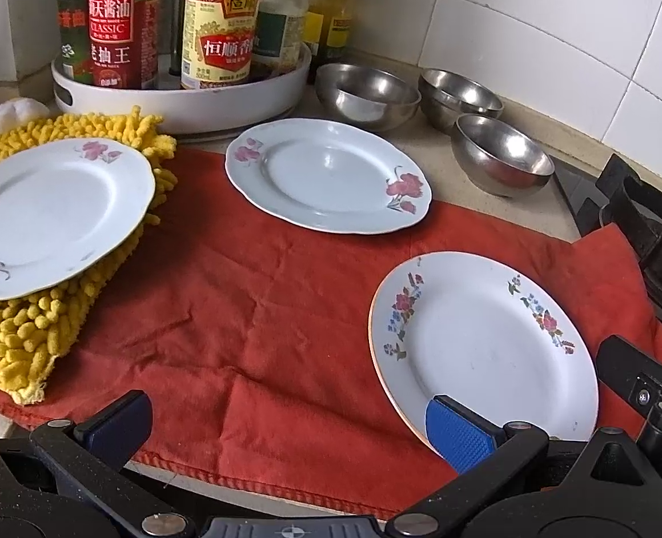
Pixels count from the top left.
Tell me how far into the scene the red cloth @ (248, 325) sits, measured from the camera. Answer in mm. A rough figure will do. Not visible? Then just say missing.
Answer: Close to 243 mm.
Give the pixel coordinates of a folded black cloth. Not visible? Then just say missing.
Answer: missing
